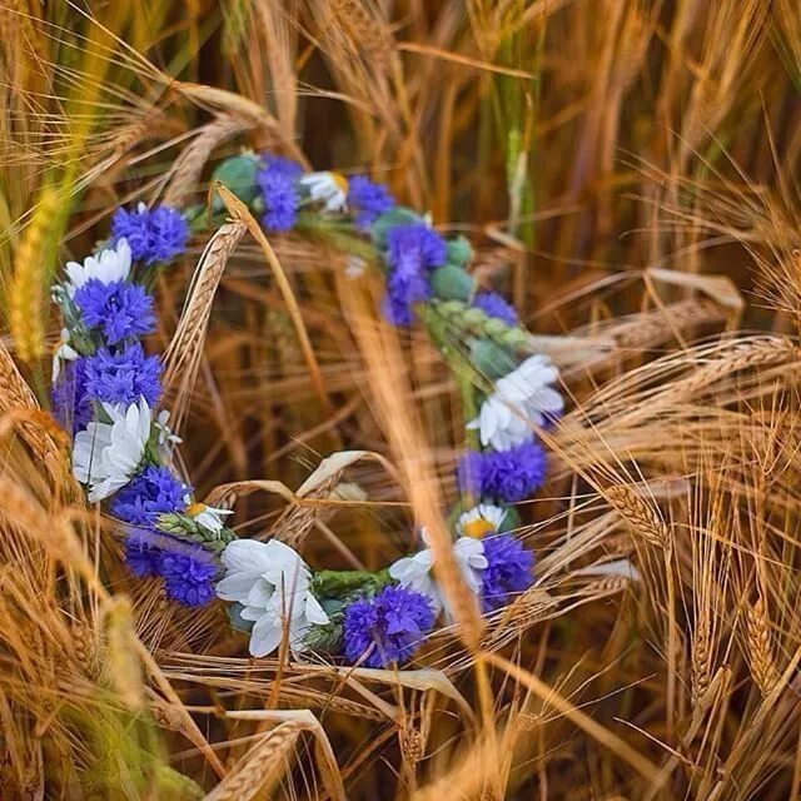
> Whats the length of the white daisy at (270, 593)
At its longest, the white daisy at (270, 593) measures roughly 2.0 inches.
